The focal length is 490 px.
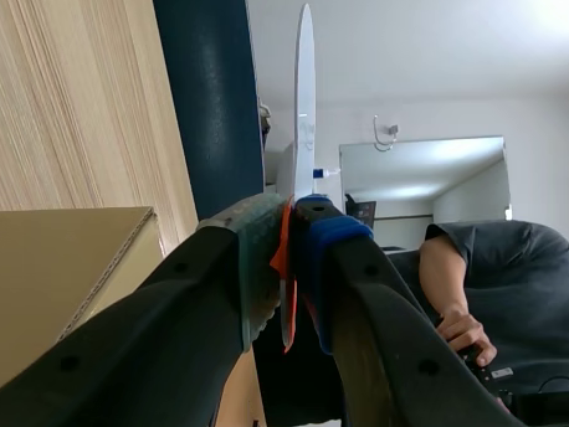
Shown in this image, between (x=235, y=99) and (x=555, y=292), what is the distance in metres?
0.813

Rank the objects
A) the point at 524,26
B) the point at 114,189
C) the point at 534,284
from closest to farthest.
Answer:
the point at 114,189, the point at 534,284, the point at 524,26

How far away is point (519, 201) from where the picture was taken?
2.635 m

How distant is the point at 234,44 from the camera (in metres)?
0.577

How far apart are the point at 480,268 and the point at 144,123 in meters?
0.807

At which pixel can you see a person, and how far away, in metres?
(516, 292), 0.997 metres

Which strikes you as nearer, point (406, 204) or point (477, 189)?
point (477, 189)

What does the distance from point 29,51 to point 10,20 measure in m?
0.019

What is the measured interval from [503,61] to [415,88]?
49.2cm

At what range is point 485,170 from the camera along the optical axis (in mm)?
2883

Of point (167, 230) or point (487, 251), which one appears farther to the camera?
point (487, 251)

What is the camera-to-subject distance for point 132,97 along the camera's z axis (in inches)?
16.65

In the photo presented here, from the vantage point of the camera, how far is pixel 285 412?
3.479ft

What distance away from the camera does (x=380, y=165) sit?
306.6 centimetres

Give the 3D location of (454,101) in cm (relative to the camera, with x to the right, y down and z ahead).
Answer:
(98.4, -65.5, 272.5)

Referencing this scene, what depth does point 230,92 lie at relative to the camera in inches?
23.42

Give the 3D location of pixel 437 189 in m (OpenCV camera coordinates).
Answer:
(1.073, -0.170, 3.316)

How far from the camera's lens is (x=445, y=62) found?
2.242m

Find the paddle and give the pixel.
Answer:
(302,92)
